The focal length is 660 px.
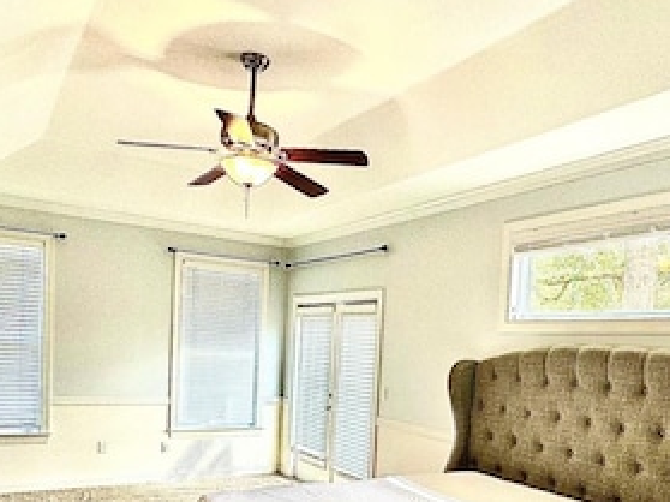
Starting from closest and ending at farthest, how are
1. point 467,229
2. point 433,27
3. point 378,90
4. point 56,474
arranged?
point 433,27, point 378,90, point 467,229, point 56,474

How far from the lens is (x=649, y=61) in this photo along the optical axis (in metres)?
2.73

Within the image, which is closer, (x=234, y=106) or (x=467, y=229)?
(x=234, y=106)

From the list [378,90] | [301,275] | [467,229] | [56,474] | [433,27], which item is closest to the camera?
[433,27]

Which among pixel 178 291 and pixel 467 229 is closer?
pixel 467 229

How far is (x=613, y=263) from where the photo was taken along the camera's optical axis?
3550 millimetres

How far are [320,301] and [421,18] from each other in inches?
146

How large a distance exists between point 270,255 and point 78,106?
3.21 m

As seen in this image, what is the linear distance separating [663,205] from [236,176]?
206 centimetres

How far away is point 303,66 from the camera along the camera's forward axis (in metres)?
3.28

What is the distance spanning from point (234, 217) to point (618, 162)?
3472mm

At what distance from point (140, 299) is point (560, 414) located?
4.06 m

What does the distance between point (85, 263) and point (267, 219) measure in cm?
162

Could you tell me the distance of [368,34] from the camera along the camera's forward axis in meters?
2.96

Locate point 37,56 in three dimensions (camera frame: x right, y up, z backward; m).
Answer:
(-1.29, 0.80, -3.21)

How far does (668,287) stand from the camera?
325cm

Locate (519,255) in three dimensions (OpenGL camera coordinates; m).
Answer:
(1.14, -0.06, -4.09)

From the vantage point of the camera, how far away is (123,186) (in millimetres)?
5282

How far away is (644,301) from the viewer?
11.0ft

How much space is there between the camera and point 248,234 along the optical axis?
665 centimetres

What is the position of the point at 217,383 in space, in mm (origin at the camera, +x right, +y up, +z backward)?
(-1146, -1334, -6462)

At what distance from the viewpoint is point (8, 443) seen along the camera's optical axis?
5465 mm

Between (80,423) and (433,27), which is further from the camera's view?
(80,423)
